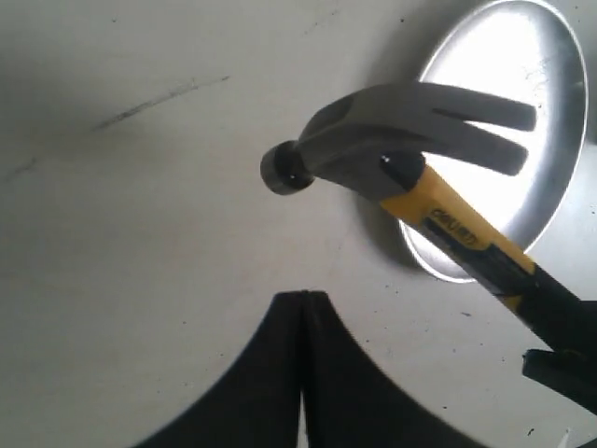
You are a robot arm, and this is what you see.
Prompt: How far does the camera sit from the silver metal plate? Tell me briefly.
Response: About 32 centimetres from the camera.

